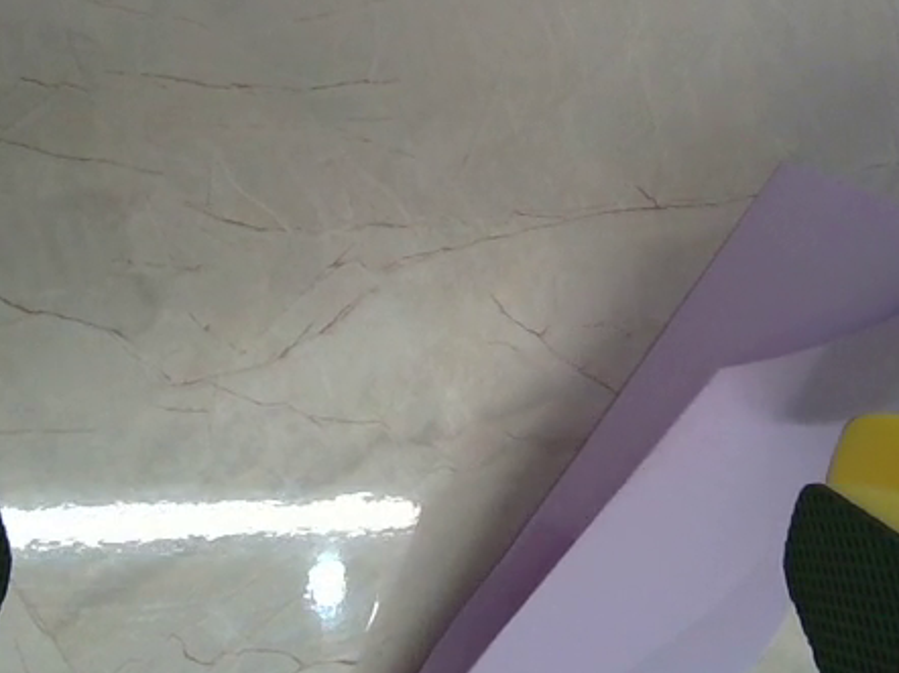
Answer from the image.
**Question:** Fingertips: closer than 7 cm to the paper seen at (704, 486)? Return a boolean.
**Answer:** False

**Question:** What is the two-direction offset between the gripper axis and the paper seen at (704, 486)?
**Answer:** 7.4 cm right / 6.4 cm down

